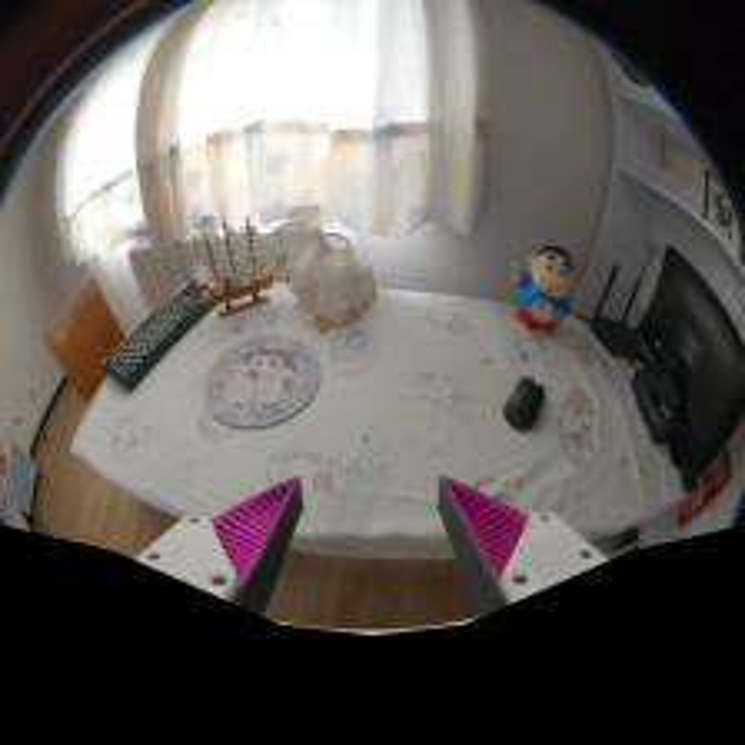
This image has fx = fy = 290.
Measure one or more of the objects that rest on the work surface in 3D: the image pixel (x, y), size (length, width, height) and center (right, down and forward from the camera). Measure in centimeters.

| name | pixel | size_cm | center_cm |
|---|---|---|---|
| black computer mouse | [523, 404] | [11.0, 6.4, 2.9] | [27.6, 5.6, 47.6] |

